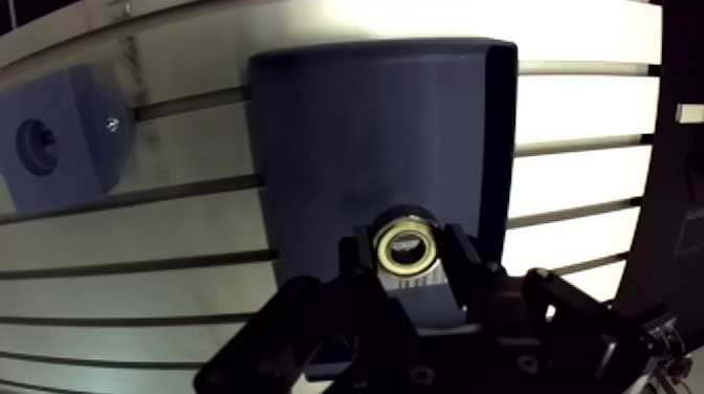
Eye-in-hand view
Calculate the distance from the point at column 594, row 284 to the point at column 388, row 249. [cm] 21.5 centimetres or so.
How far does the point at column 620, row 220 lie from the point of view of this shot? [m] Maybe 0.248 metres.
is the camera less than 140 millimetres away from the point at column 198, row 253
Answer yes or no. no
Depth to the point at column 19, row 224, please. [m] 0.229 metres or so.
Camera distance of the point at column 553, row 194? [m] Depth: 0.236 metres.
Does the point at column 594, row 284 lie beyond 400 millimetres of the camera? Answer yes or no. no
